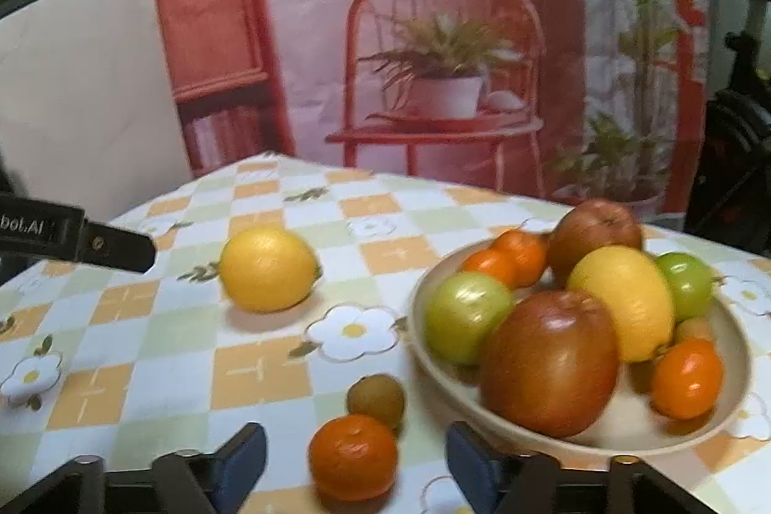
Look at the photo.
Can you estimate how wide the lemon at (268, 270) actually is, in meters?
Something like 0.059 m.
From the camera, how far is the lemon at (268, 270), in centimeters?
It's 27.2 cm away.
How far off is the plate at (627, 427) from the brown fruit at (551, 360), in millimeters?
Roughly 68 mm in a straight line.
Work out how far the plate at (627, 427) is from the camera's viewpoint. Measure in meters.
Depth: 0.185 m.
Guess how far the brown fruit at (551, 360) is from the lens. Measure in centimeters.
It's about 16.1 cm away.
